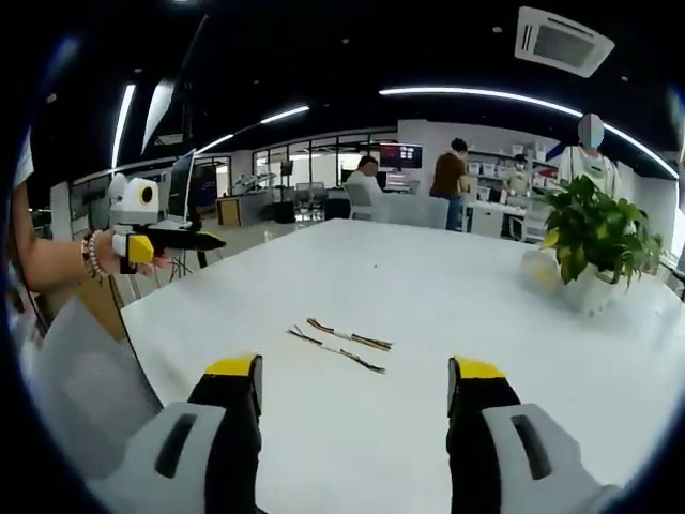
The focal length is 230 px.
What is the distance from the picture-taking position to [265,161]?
236.54 inches

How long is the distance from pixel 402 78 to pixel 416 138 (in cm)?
214.1

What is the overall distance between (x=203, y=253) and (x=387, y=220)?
0.979m

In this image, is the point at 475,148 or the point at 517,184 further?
the point at 475,148

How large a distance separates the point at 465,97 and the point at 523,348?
206.75 inches

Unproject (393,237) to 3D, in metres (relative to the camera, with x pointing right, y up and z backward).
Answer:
(0.180, 0.102, -0.949)

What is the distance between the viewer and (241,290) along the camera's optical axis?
1.665ft

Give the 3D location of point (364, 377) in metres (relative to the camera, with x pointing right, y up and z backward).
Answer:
(0.018, -0.157, -0.278)

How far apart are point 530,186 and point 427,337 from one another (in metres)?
4.435

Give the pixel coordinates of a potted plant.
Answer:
(595, 241)

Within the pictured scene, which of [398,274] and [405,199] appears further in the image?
[405,199]

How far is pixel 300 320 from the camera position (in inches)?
15.83

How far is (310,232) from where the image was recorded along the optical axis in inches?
40.56

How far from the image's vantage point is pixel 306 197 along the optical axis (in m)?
5.523

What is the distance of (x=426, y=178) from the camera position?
16.242ft

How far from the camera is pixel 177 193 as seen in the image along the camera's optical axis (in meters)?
0.634

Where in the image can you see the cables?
(365, 363)

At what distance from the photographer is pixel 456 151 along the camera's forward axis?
2152 mm

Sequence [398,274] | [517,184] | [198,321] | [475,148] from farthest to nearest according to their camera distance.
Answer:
[475,148], [517,184], [398,274], [198,321]
